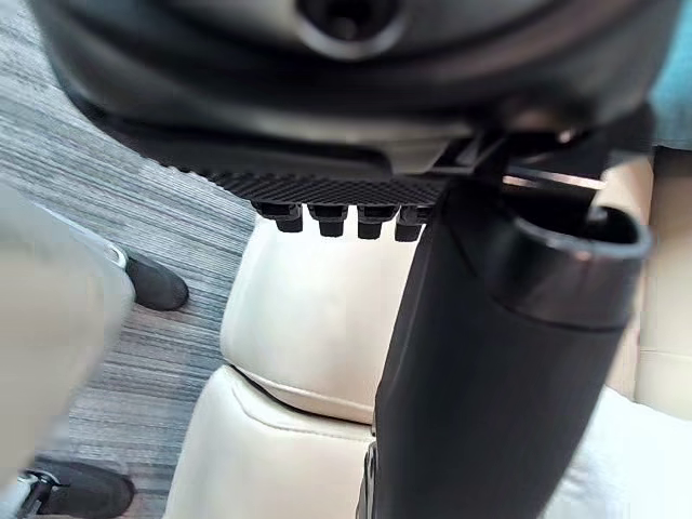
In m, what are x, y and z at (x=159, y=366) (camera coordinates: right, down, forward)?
(-0.326, 0.145, 0.528)

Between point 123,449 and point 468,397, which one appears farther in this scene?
point 123,449

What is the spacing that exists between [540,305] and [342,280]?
23.3 cm

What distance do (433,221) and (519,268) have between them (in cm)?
2.1

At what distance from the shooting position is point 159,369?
52.8 centimetres

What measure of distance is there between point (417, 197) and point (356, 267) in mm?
212

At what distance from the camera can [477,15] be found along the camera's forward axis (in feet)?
0.119

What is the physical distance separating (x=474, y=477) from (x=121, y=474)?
2.122 feet

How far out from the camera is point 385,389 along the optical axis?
7.5 centimetres

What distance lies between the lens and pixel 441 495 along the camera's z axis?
2.54 inches

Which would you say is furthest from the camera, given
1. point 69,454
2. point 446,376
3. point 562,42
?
point 69,454

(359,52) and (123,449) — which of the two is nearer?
(359,52)

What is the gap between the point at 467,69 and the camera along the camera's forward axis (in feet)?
0.133

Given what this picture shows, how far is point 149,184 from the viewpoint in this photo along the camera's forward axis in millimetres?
523

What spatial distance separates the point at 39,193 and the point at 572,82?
648mm

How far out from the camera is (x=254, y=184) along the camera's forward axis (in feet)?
0.244

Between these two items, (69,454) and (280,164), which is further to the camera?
(69,454)

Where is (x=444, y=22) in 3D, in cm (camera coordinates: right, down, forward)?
(1.0, -2.9, 3.7)

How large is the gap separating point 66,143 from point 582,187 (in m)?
0.654

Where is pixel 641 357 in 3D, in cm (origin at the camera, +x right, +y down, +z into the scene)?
(49.7, 14.1, 56.7)

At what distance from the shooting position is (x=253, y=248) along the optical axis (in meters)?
0.236

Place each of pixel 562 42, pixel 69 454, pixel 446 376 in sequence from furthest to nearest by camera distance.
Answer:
pixel 69 454
pixel 446 376
pixel 562 42

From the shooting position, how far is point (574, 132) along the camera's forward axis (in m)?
0.047
